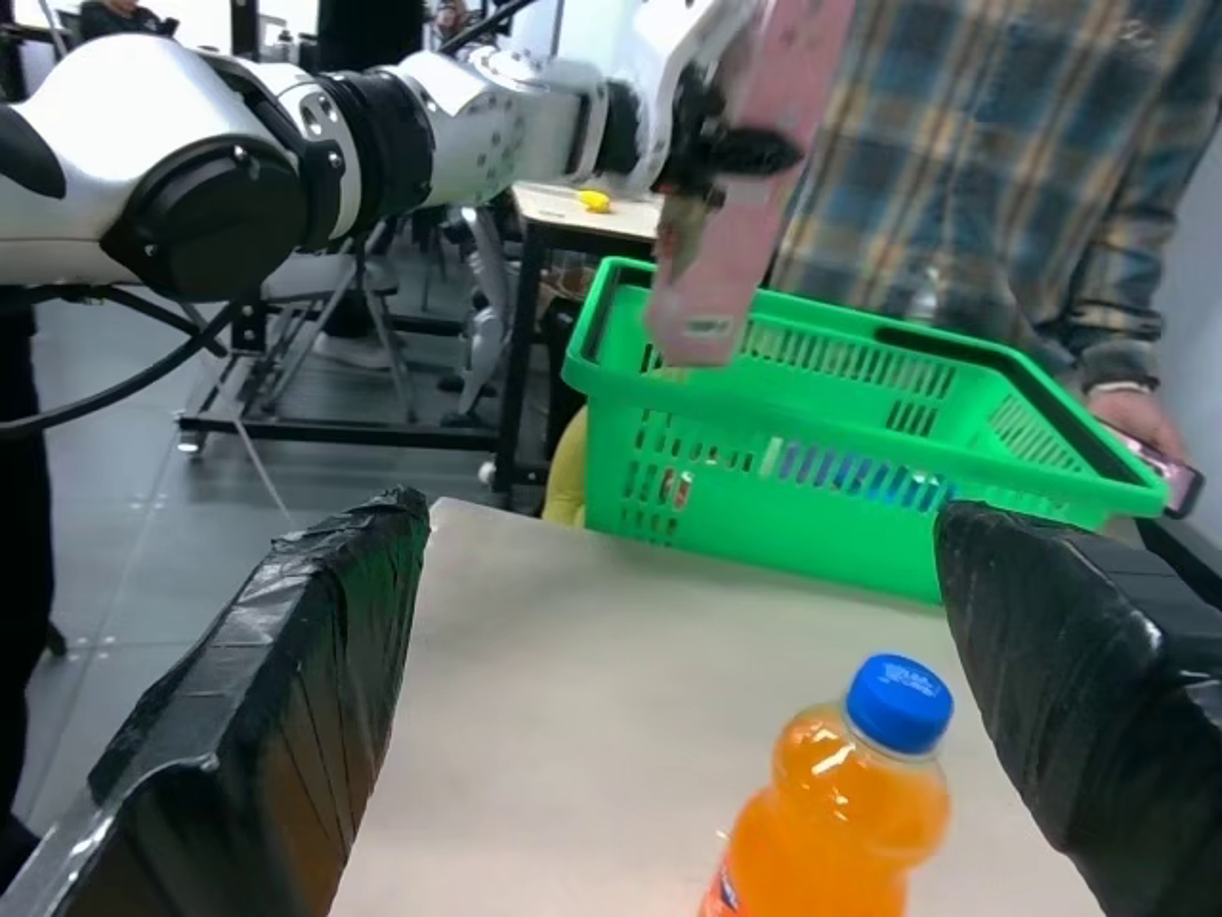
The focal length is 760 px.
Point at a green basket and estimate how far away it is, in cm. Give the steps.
Pixel: (860, 459)
Opposite edges: (568, 385), (1151, 517)
Span in the image = √((1151 − 568)² + (517 − 385)²) = 598 px
True span ≈ 37.8 cm
Depth = focal length × true span ÷ span in the image = 760 × 37.8 ÷ 598 = 48.0 cm
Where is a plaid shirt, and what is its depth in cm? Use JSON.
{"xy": [991, 172], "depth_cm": 78.2}
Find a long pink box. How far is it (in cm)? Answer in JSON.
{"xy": [736, 211], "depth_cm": 40.9}
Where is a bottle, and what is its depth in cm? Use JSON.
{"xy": [841, 803], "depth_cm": 22.1}
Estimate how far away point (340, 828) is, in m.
0.07
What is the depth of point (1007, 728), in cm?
8.3
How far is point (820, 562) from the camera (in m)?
0.53
